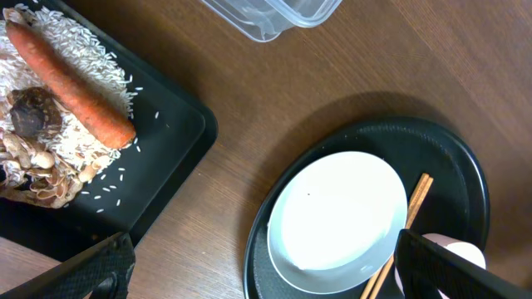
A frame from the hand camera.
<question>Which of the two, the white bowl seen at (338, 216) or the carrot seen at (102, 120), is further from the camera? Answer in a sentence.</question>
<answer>Measured from the camera, the farther of the white bowl seen at (338, 216) and the carrot seen at (102, 120) is the white bowl.</answer>
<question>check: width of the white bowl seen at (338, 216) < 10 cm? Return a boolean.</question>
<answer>False</answer>
